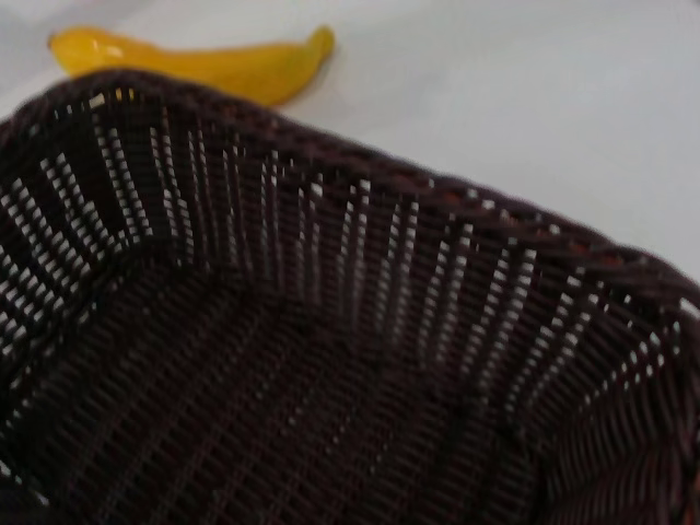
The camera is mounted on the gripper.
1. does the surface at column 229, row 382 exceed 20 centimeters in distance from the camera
yep
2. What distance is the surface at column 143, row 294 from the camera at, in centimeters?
About 38.5 centimeters from the camera.
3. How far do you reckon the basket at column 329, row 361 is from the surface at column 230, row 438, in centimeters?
Best guess: 6.4 centimeters.
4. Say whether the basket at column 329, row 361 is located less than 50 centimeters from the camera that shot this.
yep
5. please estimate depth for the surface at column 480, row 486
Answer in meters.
The surface at column 480, row 486 sits about 0.315 meters away.
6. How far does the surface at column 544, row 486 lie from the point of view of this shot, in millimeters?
311 millimeters.
